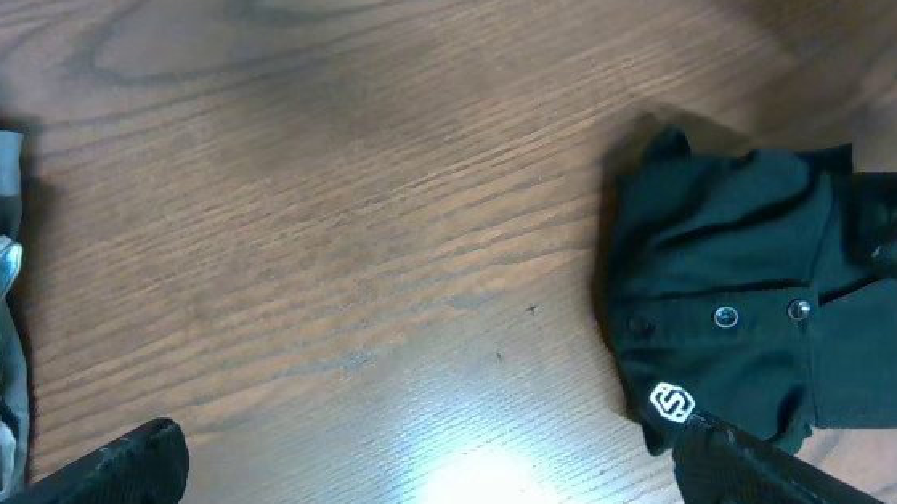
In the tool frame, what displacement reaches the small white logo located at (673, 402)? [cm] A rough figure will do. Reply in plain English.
In the gripper's own frame, the offset from the fingertips to the small white logo located at (673, 402) is 15 cm right, 14 cm down and 17 cm forward.
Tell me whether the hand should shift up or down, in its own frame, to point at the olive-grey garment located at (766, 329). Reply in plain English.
In the end effector's frame, the vertical direction toward the olive-grey garment located at (766, 329) is down.
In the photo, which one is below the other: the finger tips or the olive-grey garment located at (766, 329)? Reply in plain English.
The finger tips appear below the olive-grey garment located at (766, 329) in the photo.
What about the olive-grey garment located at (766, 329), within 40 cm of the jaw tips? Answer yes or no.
yes
